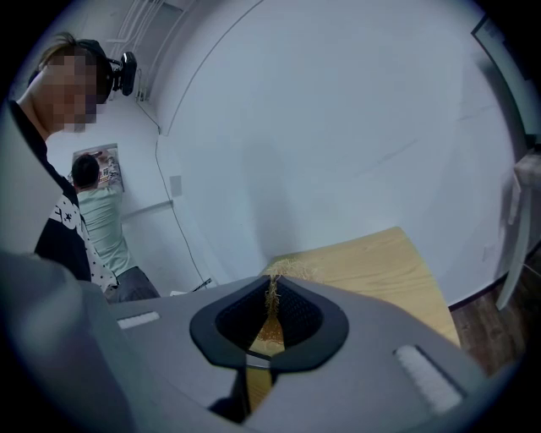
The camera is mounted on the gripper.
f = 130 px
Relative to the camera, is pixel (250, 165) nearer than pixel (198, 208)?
yes
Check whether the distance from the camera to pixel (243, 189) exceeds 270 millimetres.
yes
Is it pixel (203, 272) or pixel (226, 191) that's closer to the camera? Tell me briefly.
Pixel (226, 191), it seems.
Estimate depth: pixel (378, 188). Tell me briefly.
357 millimetres.
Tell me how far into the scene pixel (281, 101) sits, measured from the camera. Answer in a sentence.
I'd say 408 millimetres.
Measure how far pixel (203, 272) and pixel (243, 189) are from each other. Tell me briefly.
~869 millimetres
